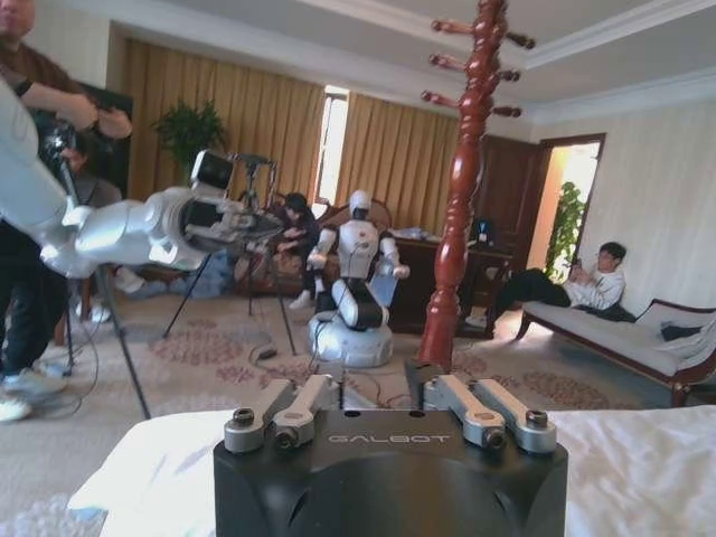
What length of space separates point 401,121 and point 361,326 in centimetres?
358.7

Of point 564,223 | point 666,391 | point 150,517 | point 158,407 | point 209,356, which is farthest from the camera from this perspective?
point 564,223

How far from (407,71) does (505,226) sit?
211.8 cm

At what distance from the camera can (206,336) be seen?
10.066 ft

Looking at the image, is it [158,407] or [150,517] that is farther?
[158,407]

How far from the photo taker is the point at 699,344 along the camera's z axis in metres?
2.700

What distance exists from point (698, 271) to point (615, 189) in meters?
1.131

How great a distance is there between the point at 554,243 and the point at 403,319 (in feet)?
9.097

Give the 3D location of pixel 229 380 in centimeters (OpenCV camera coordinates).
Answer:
(-68.5, 60.9, 244.7)

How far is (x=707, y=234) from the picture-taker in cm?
338.4

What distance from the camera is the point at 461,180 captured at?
1.112 metres

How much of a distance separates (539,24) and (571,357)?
9.106 feet

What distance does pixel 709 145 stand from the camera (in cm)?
343.0

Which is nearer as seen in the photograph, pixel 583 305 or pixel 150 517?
pixel 150 517

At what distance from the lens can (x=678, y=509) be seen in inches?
30.41

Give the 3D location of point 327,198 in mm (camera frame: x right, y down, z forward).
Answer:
(-313, -912, 5445)

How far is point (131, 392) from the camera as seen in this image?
221.6cm

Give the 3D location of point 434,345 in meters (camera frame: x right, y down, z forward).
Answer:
(0.219, 0.195, 1.171)

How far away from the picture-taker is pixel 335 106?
208.11 inches

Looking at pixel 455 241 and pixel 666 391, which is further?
pixel 666 391

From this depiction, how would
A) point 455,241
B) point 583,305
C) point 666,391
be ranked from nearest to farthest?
point 455,241 < point 666,391 < point 583,305

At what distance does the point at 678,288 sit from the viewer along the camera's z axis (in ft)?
11.633

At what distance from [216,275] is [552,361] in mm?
2998
